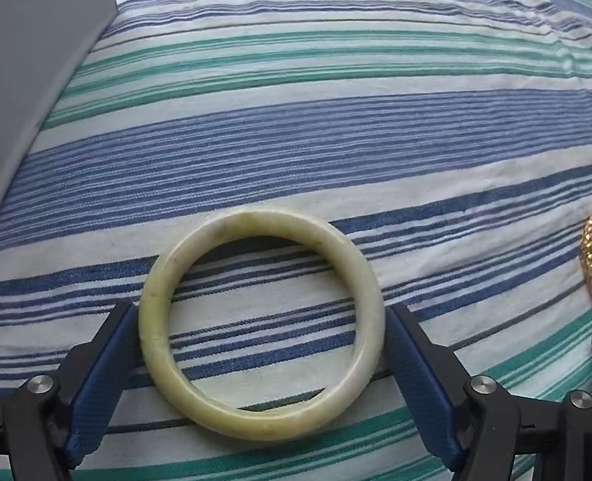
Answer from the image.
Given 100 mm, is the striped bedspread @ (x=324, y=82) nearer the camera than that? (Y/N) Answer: N
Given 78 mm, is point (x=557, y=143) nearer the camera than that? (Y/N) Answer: N
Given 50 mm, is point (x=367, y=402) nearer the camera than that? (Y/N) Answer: N
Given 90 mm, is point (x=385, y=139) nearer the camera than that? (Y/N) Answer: N
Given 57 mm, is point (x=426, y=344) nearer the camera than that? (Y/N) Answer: N
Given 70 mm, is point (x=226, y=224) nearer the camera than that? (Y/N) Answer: N
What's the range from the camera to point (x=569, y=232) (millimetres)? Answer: 153
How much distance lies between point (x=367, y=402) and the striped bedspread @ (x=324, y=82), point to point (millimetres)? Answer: 150
